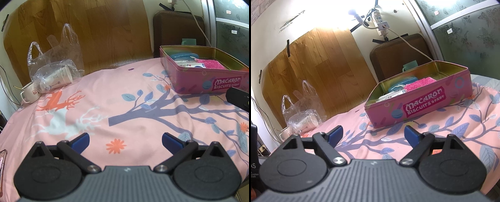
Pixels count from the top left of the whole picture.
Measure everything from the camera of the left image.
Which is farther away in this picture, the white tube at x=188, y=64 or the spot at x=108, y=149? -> The white tube at x=188, y=64.
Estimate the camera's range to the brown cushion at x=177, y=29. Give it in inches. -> 17.2 inches.
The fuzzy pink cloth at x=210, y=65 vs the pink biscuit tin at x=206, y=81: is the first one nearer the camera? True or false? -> False.
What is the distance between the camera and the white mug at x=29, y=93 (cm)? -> 35.1 centimeters.
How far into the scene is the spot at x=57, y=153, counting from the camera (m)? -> 0.077 meters.
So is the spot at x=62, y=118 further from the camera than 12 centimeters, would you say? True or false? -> True.
